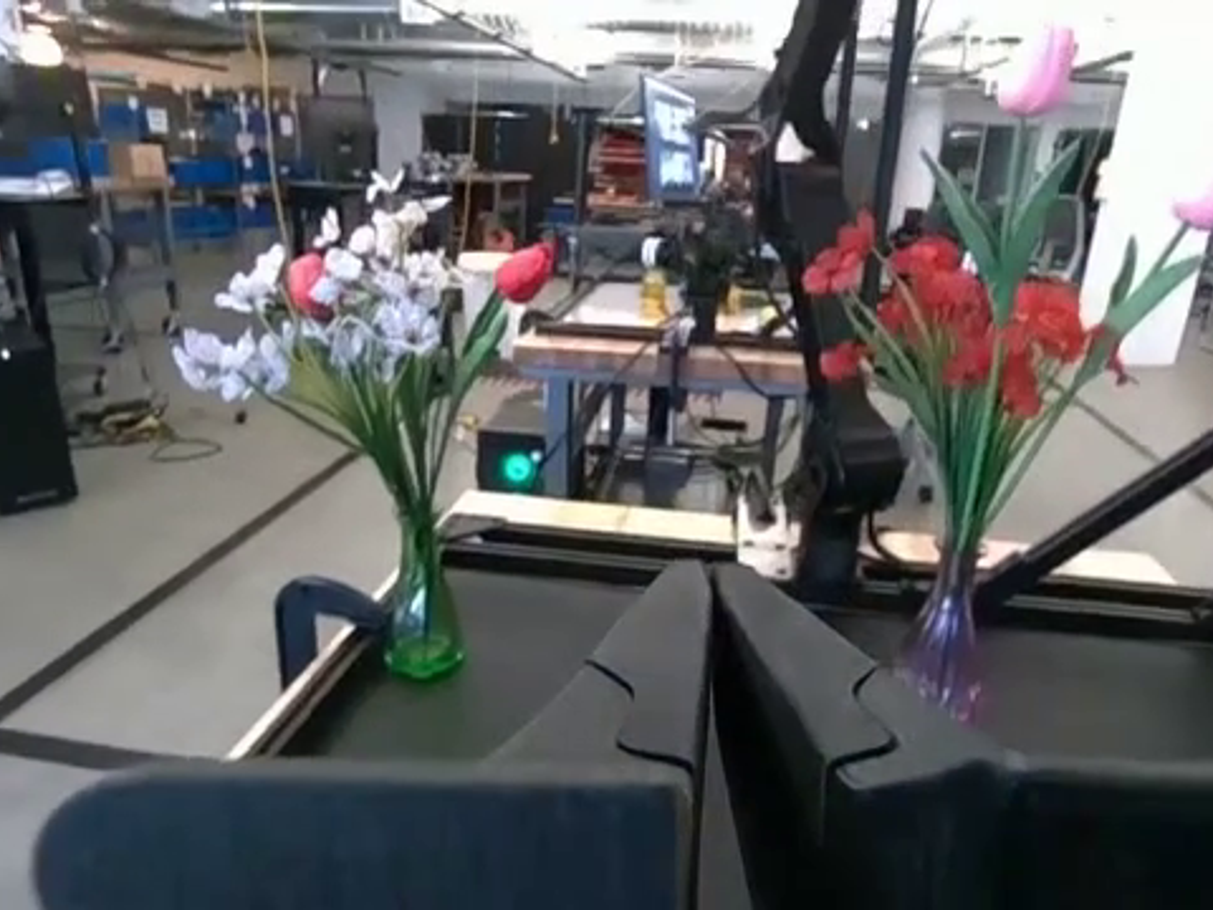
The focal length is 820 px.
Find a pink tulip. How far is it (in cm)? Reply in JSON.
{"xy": [1204, 211], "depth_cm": 45.6}
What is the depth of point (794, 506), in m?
0.787
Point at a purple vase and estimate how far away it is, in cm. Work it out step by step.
Location: (941, 668)
Edge pixels: (907, 636), (975, 634)
Span in pixels = √((975 - 907)² + (636 - 634)²) = 68 px
True span ≈ 4.4 cm
Depth = focal length × true span / span in pixels = 820 × 4.4 / 68 = 53.1 cm
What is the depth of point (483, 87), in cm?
436.9
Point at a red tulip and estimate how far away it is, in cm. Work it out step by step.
Location: (524, 269)
Edge pixels: (503, 296), (551, 248)
Span in pixels = √((551 - 503)² + (296 - 248)²) = 68 px
True span ≈ 4.7 cm
Depth = focal length × true span / span in pixels = 820 × 4.7 / 68 = 56.7 cm
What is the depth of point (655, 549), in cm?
81.0
